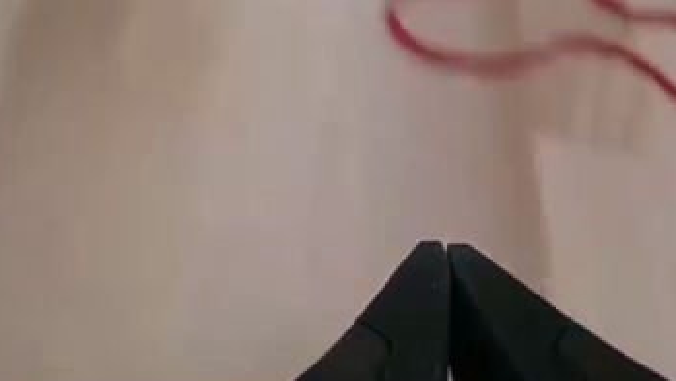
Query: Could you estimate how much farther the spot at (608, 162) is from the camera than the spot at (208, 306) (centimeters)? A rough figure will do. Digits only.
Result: 5
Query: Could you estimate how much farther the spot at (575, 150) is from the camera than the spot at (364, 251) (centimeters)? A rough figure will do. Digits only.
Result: 3
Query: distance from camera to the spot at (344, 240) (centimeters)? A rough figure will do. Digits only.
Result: 15
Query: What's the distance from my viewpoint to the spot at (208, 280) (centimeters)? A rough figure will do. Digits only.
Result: 14
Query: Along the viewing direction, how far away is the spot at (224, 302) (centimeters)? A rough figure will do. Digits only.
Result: 14
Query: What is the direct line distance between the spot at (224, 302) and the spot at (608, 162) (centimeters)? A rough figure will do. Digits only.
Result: 12
